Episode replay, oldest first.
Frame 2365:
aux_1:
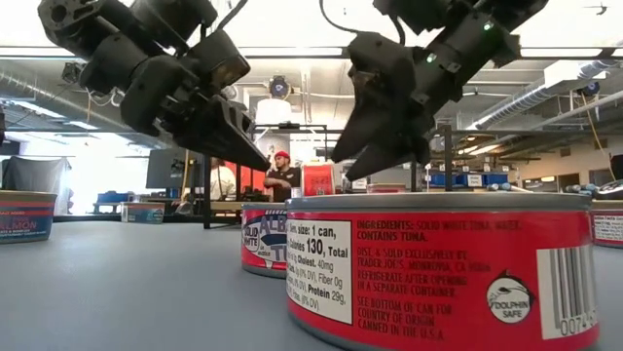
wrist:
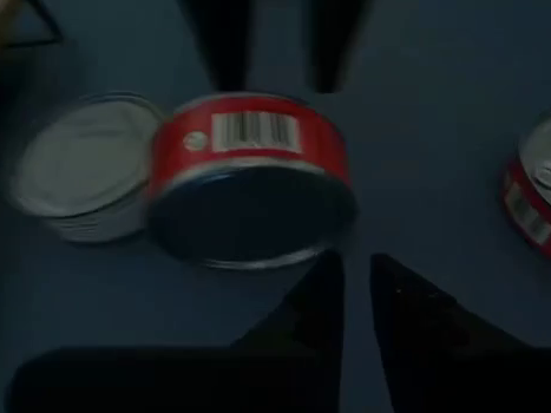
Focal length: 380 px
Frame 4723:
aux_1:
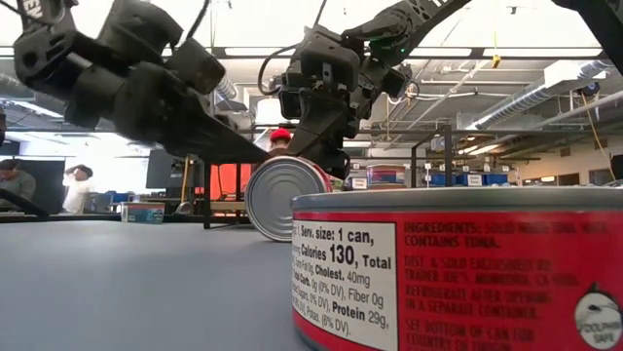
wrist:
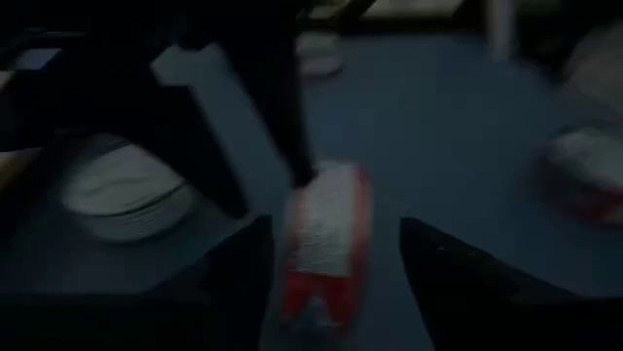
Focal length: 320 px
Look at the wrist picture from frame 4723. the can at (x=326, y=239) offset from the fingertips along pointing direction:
1.2 centimetres.
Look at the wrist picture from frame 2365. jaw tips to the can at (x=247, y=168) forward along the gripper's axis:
2.0 centimetres.
